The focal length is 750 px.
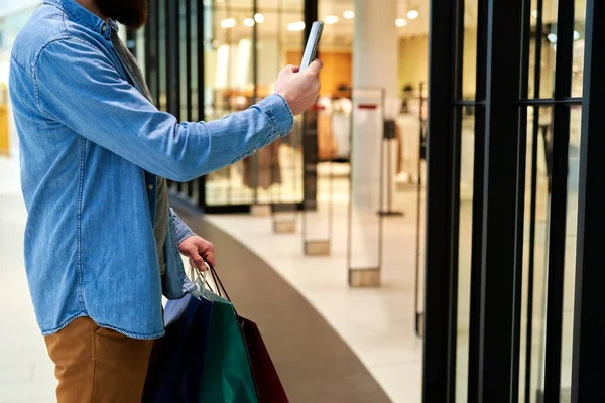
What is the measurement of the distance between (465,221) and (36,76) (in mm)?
1766

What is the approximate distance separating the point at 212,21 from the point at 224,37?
0.98 feet

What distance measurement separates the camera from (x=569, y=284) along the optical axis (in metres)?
2.17

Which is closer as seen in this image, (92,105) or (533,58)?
(92,105)

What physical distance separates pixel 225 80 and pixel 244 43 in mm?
591

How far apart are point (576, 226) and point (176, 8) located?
34.8 ft

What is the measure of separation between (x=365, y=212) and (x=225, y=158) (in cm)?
807

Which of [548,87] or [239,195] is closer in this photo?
[548,87]

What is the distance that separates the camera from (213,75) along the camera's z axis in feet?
35.9

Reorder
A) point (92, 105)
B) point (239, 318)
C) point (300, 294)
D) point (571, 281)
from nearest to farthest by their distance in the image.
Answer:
point (92, 105), point (239, 318), point (571, 281), point (300, 294)

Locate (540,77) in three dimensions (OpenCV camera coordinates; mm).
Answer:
(715, -373, 2258)

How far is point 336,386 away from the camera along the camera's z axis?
12.5 feet

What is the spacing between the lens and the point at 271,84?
1117 centimetres

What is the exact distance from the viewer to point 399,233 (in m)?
9.16

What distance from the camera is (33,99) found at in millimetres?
1426

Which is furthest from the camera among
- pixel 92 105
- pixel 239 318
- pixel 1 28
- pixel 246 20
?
pixel 1 28

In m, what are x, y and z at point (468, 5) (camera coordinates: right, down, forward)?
(0.59, -0.69, 2.67)

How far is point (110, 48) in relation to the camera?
150 centimetres

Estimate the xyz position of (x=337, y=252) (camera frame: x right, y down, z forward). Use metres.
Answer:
(0.36, 0.53, 7.83)

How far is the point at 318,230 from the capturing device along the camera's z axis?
9.28 metres

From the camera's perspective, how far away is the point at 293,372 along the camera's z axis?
13.2 feet

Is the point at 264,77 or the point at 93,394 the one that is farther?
the point at 264,77

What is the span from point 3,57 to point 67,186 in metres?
26.8
